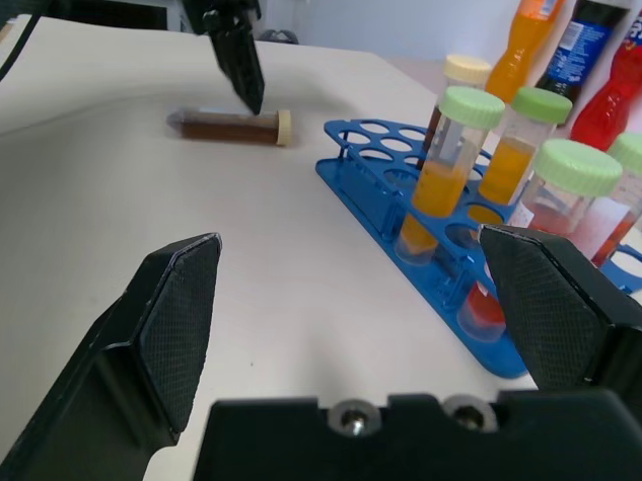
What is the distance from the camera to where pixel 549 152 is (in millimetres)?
177

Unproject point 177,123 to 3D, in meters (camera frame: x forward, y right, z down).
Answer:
(0.353, -0.125, -0.104)

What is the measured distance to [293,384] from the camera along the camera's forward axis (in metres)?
0.190

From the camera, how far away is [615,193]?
213mm

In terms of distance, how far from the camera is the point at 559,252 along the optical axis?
0.076 meters

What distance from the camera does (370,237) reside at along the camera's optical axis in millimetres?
299

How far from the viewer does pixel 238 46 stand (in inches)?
12.17

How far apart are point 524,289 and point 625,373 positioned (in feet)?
0.080

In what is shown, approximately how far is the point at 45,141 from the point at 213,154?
5.15 inches

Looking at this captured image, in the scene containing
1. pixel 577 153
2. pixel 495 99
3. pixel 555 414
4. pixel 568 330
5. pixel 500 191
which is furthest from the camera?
pixel 500 191

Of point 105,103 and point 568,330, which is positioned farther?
point 105,103

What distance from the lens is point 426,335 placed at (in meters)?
0.233

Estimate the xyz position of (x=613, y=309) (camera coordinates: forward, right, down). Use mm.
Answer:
(63, 46, 11)

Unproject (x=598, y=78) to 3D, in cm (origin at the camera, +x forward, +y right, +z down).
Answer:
(57.2, 39.6, -23.1)

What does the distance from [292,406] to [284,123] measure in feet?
1.157

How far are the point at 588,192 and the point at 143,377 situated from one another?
183mm

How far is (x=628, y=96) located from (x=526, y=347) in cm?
60.3

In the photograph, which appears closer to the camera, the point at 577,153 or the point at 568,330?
the point at 568,330

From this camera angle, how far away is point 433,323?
0.794 feet

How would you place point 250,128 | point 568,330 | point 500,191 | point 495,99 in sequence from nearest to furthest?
point 568,330
point 495,99
point 500,191
point 250,128

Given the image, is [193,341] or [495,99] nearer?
[193,341]

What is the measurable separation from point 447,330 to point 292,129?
0.271 metres

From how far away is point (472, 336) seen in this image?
0.233 m
